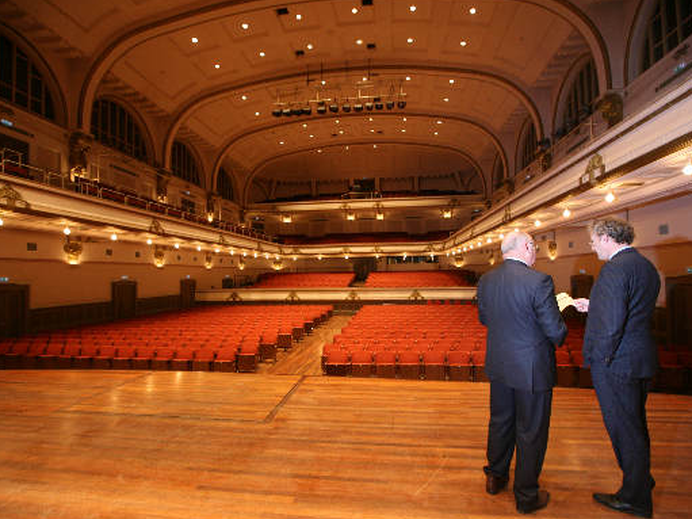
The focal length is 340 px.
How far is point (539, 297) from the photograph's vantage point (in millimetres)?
1666

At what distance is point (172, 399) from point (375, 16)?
43.1 ft

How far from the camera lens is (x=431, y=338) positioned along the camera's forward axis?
8117 mm

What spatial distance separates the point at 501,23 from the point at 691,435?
1355 centimetres

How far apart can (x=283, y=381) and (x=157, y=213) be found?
10.1m

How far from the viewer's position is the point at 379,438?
252 cm

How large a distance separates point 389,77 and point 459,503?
16288 mm

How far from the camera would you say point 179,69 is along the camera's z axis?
13.9m

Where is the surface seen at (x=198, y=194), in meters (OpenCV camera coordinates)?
(-9.12, -4.00, 20.89)

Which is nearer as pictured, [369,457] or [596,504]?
[596,504]

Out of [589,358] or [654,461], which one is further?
[654,461]

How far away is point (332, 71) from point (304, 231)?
61.0ft

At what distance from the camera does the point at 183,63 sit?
44.4 feet

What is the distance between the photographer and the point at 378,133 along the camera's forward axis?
21.9m

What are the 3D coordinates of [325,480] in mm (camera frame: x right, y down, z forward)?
(-123, 1337, 2020)

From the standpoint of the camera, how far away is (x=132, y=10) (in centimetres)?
1084

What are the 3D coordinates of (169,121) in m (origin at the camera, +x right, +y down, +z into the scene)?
(-8.76, -6.85, 16.87)

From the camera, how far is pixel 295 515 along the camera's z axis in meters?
1.73

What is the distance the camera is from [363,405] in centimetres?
318

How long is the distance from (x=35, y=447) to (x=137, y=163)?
16.6 m

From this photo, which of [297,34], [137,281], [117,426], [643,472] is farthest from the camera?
[137,281]

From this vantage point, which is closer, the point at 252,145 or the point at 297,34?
the point at 297,34

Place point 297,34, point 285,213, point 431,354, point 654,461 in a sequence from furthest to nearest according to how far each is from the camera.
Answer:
point 285,213 > point 297,34 > point 431,354 > point 654,461
